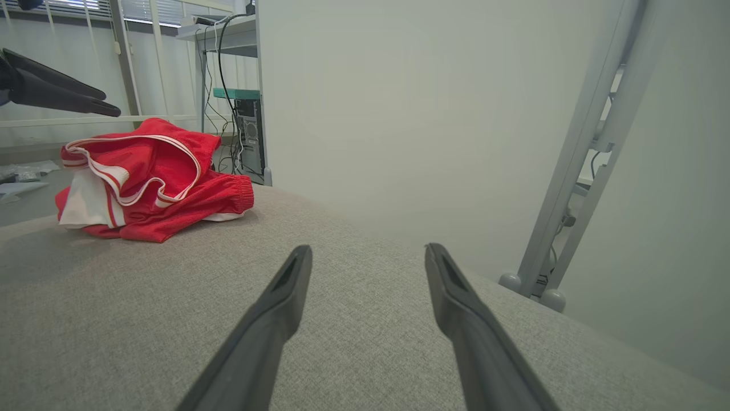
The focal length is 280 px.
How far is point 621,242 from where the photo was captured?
1.369 feet

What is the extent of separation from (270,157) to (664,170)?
1.054m

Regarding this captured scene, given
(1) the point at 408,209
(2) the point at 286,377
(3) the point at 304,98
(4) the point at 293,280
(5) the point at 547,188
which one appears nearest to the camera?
(4) the point at 293,280

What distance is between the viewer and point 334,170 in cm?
82.6

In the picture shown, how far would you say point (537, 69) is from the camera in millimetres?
427

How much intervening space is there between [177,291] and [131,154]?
0.600 feet

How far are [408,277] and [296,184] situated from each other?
0.790m

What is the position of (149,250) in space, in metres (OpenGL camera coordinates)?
(-0.217, -0.022, -0.279)

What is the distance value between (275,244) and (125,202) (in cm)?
15.6

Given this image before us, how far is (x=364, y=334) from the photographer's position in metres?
0.200

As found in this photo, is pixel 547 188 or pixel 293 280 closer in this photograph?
pixel 293 280

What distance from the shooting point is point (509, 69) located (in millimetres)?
454

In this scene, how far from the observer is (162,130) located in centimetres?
35.1

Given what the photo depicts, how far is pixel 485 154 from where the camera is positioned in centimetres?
51.8

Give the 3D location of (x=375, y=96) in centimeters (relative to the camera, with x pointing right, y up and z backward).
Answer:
(2.3, 30.7, -65.4)

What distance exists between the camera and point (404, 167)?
25.60 inches

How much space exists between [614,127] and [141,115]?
2.503 meters

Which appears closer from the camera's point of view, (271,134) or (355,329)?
(355,329)

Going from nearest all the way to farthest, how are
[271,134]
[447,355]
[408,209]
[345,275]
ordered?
1. [447,355]
2. [345,275]
3. [408,209]
4. [271,134]

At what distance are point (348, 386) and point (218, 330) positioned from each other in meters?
0.098

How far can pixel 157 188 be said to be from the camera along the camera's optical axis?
302 mm

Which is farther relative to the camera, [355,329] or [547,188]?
[547,188]

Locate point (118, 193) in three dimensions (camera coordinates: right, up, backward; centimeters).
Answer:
(-24.2, 3.5, -27.0)
